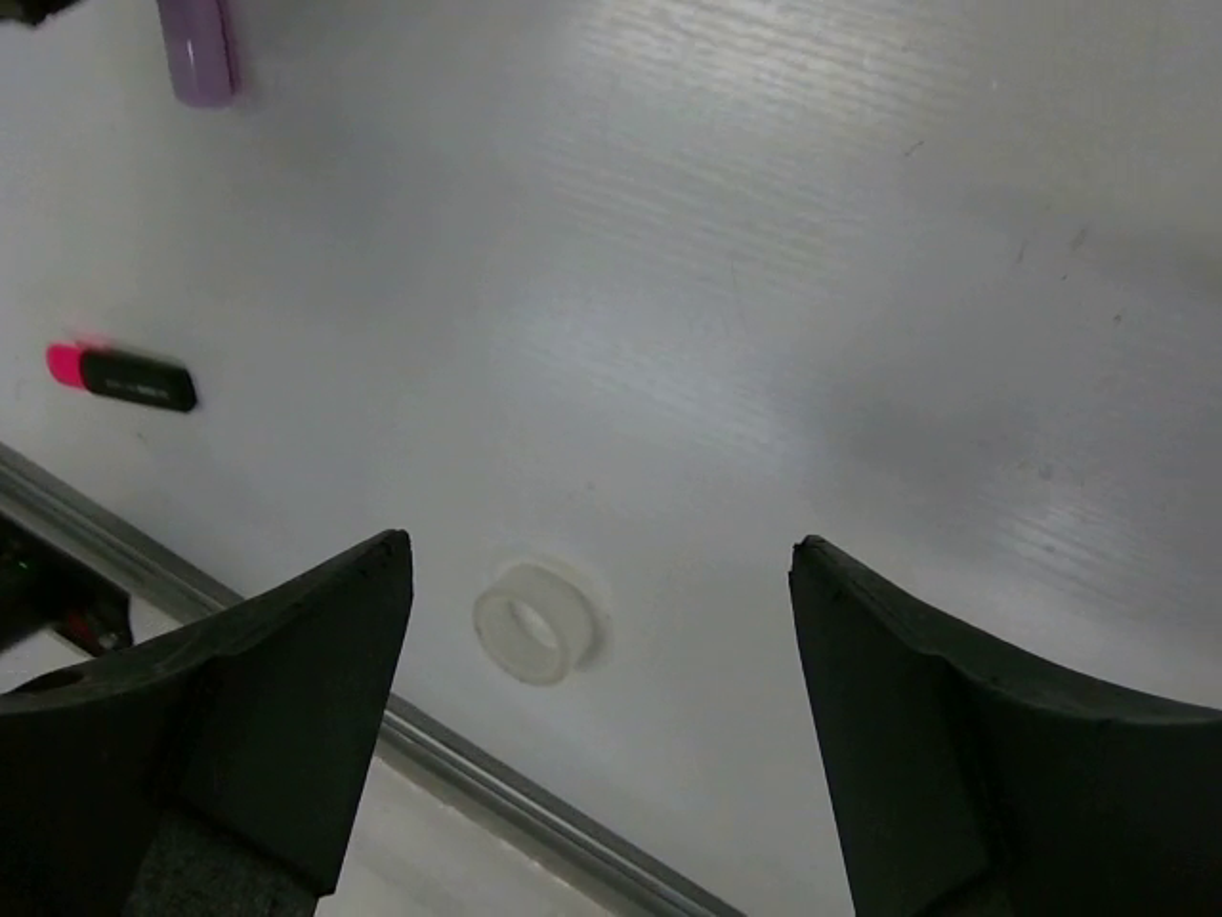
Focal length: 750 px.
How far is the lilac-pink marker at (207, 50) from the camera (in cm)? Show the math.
True size ≈ 2.3 cm
Endpoints: (169, 57), (231, 46)
Apparent size = sqrt((231 - 169)^2 + (57 - 46)^2) = 63 px
Depth = focal length * true size / apparent size = 750 * 2.3 / 63 = 27.4 cm
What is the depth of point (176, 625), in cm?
50.9
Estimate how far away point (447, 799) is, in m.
0.44
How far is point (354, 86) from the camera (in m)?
0.27
